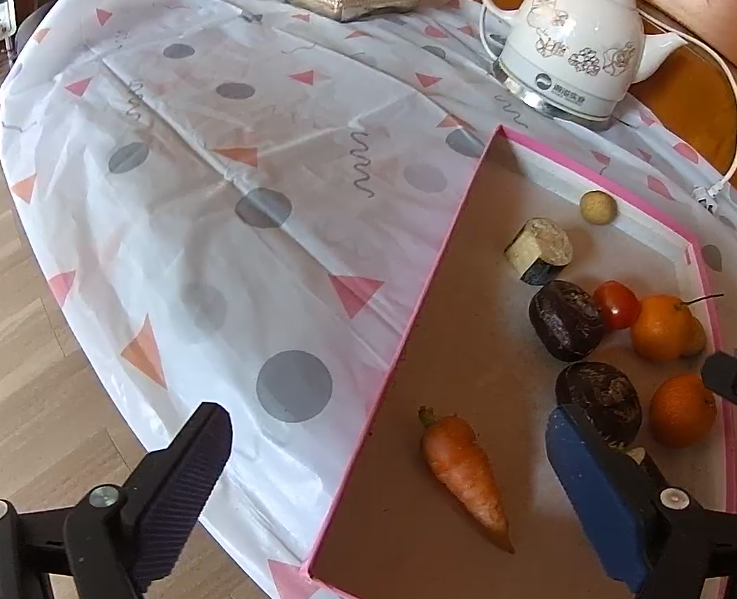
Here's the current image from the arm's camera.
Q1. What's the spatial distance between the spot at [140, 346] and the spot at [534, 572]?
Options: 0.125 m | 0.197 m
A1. 0.197 m

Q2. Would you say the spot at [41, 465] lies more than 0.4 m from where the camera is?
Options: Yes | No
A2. Yes

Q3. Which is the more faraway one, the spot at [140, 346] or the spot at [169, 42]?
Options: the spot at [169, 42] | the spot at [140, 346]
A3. the spot at [169, 42]

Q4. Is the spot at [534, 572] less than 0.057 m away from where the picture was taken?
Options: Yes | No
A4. No

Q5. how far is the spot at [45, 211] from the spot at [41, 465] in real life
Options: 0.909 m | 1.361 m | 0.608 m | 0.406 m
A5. 0.608 m

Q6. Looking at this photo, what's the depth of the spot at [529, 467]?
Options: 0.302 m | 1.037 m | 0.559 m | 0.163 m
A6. 0.163 m

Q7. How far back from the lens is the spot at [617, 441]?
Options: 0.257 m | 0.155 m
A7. 0.155 m

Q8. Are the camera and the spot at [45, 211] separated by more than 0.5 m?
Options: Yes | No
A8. No

